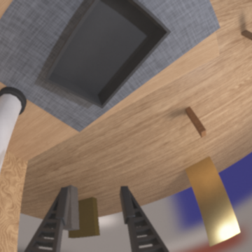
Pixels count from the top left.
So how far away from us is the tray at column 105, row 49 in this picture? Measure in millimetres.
Roughly 325 millimetres
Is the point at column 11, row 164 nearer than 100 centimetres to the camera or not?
Yes
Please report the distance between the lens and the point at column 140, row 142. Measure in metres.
Roughly 1.937 metres
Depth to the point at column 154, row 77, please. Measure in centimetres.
Roughly 41.6 centimetres
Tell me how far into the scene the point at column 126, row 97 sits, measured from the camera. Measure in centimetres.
Roughly 44.2 centimetres
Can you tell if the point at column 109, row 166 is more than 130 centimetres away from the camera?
Yes
